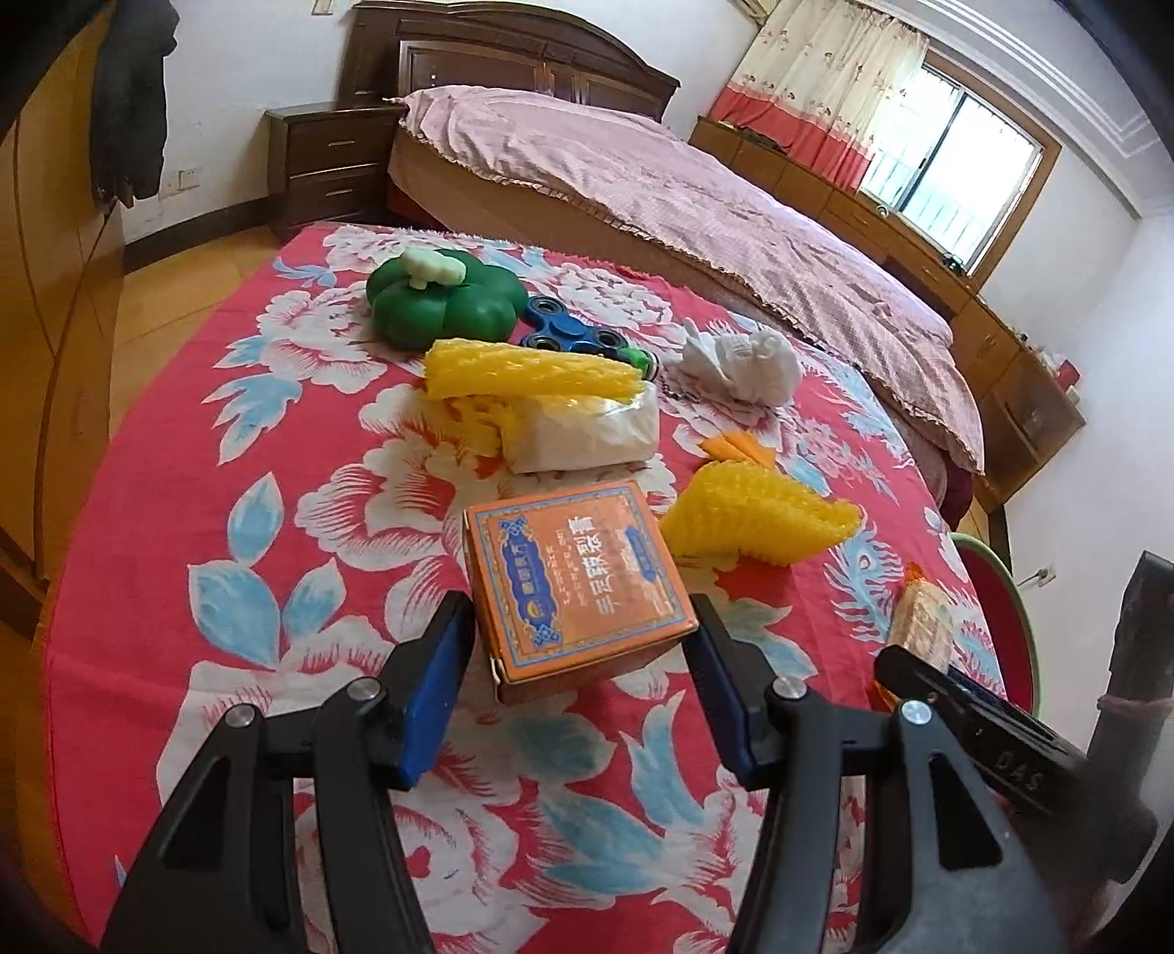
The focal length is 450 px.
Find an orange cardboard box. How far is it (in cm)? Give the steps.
Pixel: (577, 577)
Endpoints: (476, 607), (670, 557)
Size in pixels = √((670 - 476)² + (607 - 557)²) = 200 px
True size ≈ 5.0 cm
Distance from the camera = focal length × true size / size in pixels = 450 × 5.0 / 200 = 11.2 cm
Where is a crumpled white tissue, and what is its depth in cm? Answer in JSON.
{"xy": [742, 362], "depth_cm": 26.2}
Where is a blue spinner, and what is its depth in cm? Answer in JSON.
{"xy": [573, 338], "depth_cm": 25.9}
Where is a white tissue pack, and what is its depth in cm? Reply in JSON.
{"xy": [587, 434], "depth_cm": 18.6}
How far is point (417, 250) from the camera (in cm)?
20.6
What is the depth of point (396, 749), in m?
0.07
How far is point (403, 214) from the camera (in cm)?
128.9
